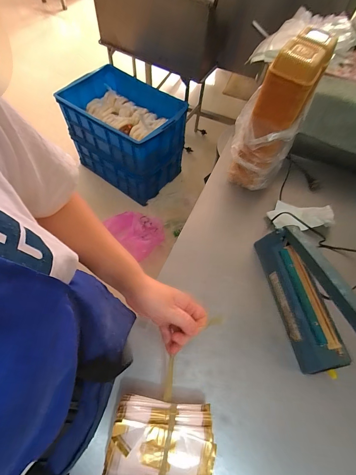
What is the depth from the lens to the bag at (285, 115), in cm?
61.4
